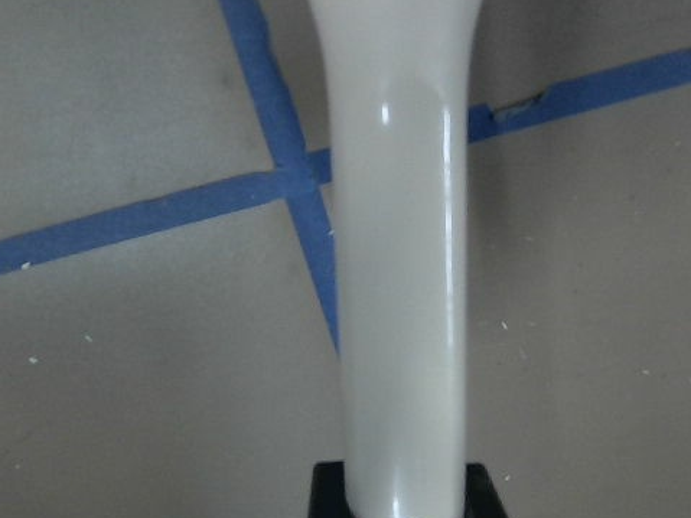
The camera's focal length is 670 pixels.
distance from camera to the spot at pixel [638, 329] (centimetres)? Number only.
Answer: 22.1
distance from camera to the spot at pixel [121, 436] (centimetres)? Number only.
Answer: 22.4
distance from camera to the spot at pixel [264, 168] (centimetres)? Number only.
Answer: 18.2
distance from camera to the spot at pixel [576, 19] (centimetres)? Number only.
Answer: 17.0
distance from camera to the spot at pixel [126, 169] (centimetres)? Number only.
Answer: 17.9
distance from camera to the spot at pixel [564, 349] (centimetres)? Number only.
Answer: 22.2
